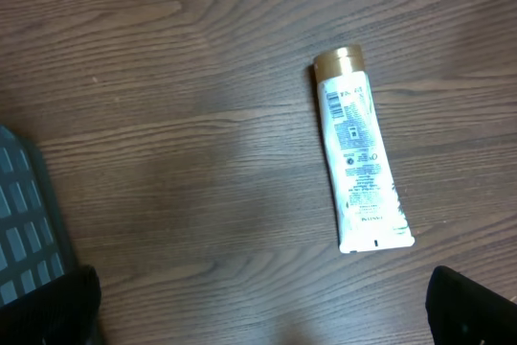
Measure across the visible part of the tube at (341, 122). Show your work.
Real size ≈ 21.0 cm
Endpoints: (322, 53), (378, 249)
Size in the image = √((378 - 322)² + (249 - 53)²) = 204 px
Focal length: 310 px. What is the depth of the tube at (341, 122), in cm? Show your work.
Distance from the camera = focal length · real size / size in the image = 310 · 21.0 / 204 = 31.9 cm
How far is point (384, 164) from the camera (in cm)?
30.3
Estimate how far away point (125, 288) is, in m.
0.350
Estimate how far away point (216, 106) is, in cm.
33.6
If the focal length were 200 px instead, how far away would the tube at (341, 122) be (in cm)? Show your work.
Distance from the camera = focal length · real size / size in the image = 200 · 21.0 / 204 = 20.6 cm
